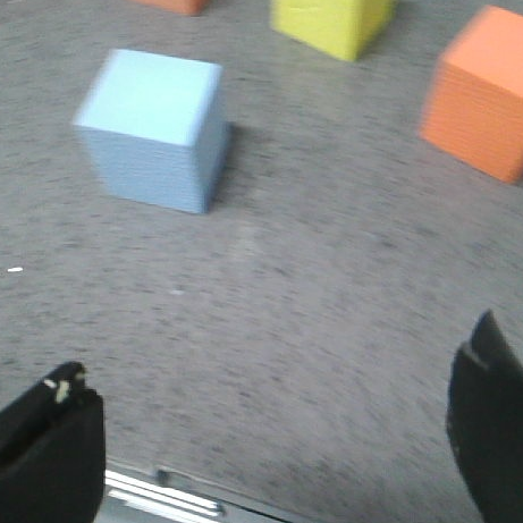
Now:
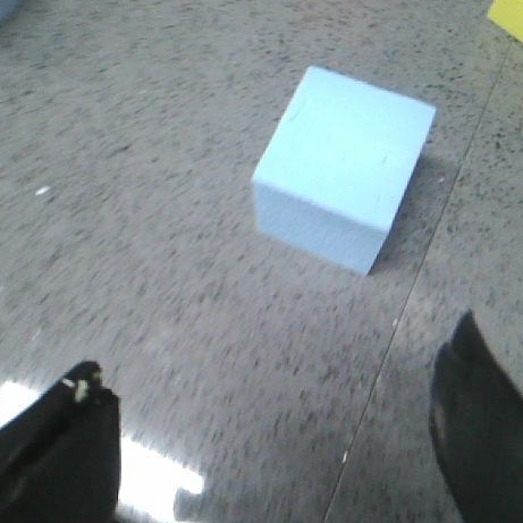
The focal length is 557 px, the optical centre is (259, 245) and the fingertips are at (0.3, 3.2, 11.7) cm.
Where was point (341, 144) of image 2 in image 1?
[149, 95]
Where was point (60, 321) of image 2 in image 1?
out of view
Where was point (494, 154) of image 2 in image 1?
[293, 119]
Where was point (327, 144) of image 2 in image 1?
[138, 96]
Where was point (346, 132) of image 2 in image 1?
[152, 87]
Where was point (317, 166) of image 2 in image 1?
[131, 111]
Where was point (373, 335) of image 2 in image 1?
[213, 256]
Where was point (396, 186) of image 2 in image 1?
[193, 117]
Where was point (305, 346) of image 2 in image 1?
[157, 273]
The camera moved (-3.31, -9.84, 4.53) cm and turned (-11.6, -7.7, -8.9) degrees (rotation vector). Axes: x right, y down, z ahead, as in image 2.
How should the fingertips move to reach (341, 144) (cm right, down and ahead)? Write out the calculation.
In image 1: (149, 95)
Lens distortion: small
With the camera's turn undone = (149, 95) rotated by (11.6, 7.7, 8.9) degrees = (254, -42)
Disparity in y = -42 - 144 = -186 px
Pixels from centre = -42 - 245 = -287 px
Depth = (focal length * move down - pixels from centre * move ahead) / disparity = (557 * (-9.84) - (-287) * 4.53) / (-186) = (-5480.88 - (-1300.11)) / (-186) = -4180.77 / (-186) = 22.5 cm
Right of the camera = (x - centre x) * depth / focal length = (341 - 259) * 22.5 / 557 = 3.3 cm
Down from the camera = (y - centre y) * depth / focal length = (144 - 245) * 22.5 / 557 = -4.1 cm
From the fingertips = (right, down, depth) - fingertips = (3.3, -4.1, 22.5) - (0.3, 3.2, 11.7) = (3.0, -7.3, 10.8) cm
If I closed now, would that point be between the fingertips? no
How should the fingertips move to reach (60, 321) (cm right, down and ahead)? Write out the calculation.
In image 1: out of view, so can't triangulate
Estimated depth ≈ 26.6 cm
Right of the camera = (x - centre x) * depth / focal length = (60 - 259) * 26.6 / 557 = -9.5 cm
Down from the camera = (y - centre y) * depth / focal length = (321 - 245) * 26.6 / 557 = 3.6 cm
From the fingertips = (right, down, depth) - fingertips = (-9.5, 3.6, 26.6) - (0.3, 3.2, 11.7) = (-9.8, 0.4, 14.9) cm
If I closed now, would that point be between the fingertips? no
